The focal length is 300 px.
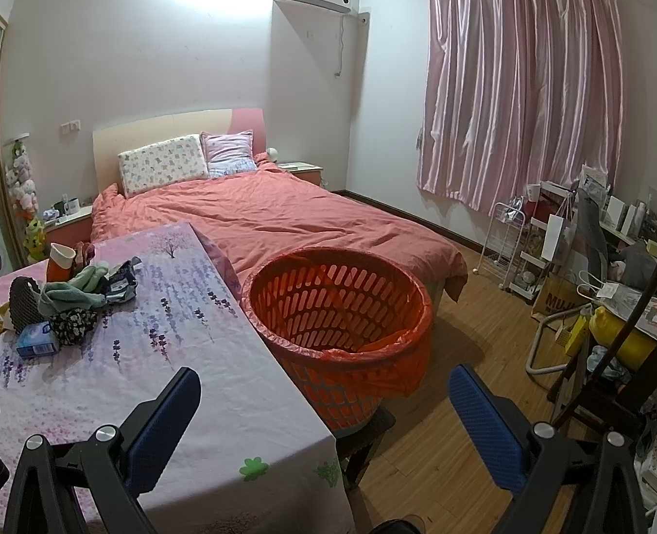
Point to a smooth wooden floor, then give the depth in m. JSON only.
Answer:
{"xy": [472, 355], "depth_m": 1.209}

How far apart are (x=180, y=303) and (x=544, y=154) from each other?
218.2 centimetres

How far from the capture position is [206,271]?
422 millimetres

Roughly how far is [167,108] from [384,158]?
2.032m

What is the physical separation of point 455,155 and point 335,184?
1.409 meters

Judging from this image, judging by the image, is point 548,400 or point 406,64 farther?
point 406,64

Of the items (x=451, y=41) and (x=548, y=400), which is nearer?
(x=548, y=400)

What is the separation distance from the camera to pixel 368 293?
527 millimetres

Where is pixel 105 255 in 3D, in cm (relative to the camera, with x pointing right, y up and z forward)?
(-42.1, 2.8, 45.4)

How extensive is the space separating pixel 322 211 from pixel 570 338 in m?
1.479

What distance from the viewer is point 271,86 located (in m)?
2.285

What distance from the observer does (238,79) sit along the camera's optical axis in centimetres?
207.7

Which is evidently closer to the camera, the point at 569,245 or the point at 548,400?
the point at 548,400

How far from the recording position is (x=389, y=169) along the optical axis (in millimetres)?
2798

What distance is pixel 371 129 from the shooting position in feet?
9.203

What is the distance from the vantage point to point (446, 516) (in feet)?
1.916

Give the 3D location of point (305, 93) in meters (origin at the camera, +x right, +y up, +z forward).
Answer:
(-0.216, 1.653, 2.507)

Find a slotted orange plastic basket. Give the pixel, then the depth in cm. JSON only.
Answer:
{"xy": [341, 308], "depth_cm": 55.3}

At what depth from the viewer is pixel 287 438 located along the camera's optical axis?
0.675 ft
